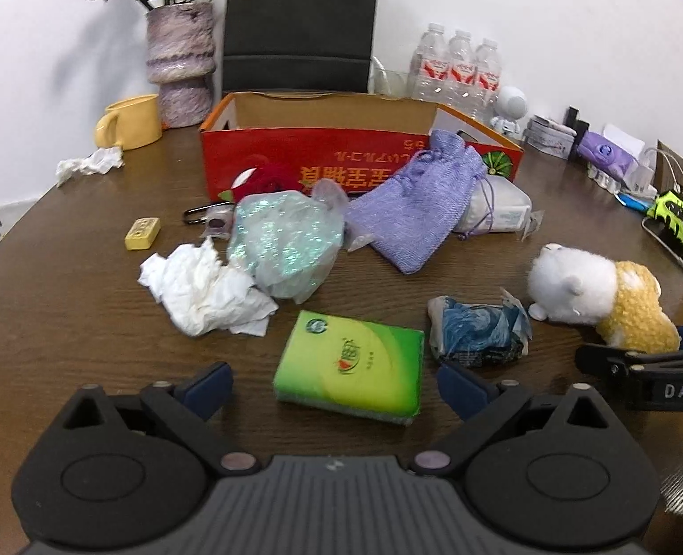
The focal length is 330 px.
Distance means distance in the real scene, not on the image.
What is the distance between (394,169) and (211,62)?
435 millimetres

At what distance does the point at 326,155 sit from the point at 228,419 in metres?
0.23

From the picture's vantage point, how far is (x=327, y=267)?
0.18m

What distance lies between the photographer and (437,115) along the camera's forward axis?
48.2 cm

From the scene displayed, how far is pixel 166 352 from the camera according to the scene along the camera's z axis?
6.53 inches

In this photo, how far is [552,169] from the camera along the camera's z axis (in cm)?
54.5

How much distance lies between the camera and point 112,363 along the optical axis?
15.4 centimetres

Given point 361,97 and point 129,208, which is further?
point 361,97

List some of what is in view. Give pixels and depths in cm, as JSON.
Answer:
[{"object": "small yellow block", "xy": [142, 234], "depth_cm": 23.1}, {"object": "green tissue pack", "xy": [354, 363], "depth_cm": 14.9}, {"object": "carabiner", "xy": [200, 214], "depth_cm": 27.8}, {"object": "blue wrapped packet", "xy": [478, 331], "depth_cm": 17.0}, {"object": "purple pouch", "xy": [420, 207], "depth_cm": 25.5}, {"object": "yellow mug", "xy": [129, 122], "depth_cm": 40.1}]

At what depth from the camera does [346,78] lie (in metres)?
0.50

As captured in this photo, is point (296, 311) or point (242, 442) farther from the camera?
point (296, 311)

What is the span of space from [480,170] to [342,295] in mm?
174

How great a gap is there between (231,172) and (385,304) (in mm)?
179

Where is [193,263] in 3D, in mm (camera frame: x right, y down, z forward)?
(-85, -9, 178)

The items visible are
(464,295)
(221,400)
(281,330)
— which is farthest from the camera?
(464,295)

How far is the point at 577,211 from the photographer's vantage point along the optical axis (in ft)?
1.29

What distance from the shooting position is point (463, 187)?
0.25 meters

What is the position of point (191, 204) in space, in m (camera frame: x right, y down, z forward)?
(-0.144, -0.071, 0.294)
